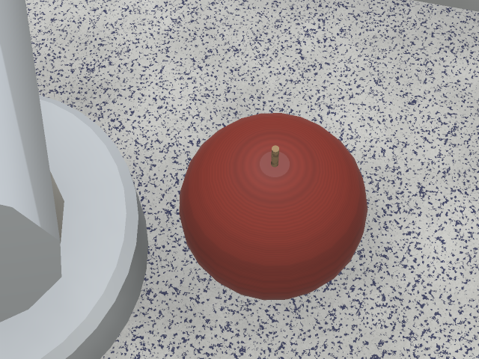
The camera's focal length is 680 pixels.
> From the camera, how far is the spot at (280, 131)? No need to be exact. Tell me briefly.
From the viewpoint of this photo, the spot at (280, 131) is 24 cm away.
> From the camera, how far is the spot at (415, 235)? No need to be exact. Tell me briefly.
From the viewpoint of this photo, the spot at (415, 235) is 29 cm away.
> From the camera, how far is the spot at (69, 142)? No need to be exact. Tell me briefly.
From the viewpoint of this photo, the spot at (69, 142) is 27 cm away.
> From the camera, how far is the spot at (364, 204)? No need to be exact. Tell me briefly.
From the viewpoint of this photo, the spot at (364, 204) is 24 cm away.
